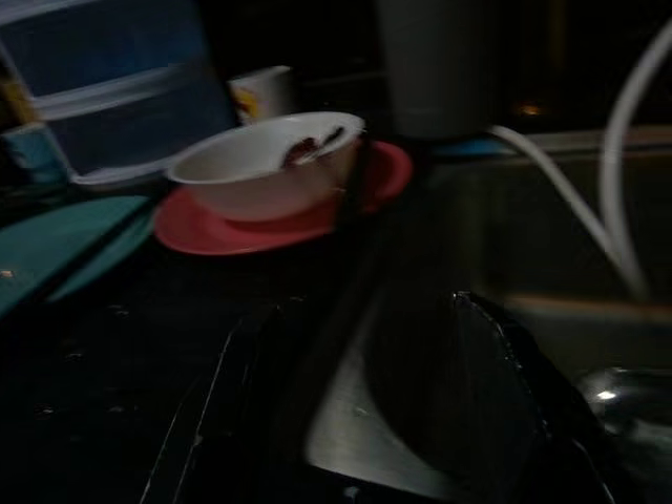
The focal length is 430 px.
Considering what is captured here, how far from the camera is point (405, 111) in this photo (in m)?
0.427

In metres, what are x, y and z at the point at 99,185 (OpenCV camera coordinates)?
(-0.286, -0.069, 0.516)

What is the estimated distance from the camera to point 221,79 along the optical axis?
56.5 cm

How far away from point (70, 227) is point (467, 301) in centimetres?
41.0

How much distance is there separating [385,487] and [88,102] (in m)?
0.502

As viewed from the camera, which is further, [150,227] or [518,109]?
[518,109]

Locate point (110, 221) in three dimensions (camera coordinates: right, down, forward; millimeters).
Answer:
(-206, -20, 391)

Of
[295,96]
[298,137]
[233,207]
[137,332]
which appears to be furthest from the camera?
[295,96]

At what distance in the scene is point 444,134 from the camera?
1.368ft

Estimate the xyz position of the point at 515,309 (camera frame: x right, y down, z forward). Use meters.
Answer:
(0.192, 0.071, 0.455)

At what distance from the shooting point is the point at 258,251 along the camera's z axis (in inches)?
11.22

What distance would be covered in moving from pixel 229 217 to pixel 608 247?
0.306 metres

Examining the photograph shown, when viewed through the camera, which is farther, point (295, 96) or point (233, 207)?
point (295, 96)

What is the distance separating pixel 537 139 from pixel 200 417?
1.389 ft

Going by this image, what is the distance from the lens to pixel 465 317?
104mm

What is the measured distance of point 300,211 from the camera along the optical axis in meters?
0.298

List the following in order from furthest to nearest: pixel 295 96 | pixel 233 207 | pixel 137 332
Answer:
pixel 295 96
pixel 233 207
pixel 137 332

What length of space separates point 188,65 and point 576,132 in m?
0.425

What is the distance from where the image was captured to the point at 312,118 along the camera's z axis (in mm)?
385

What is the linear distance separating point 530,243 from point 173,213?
13.28 inches

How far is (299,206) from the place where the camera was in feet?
0.968

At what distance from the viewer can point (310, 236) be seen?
0.279m

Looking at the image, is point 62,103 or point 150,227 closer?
point 150,227
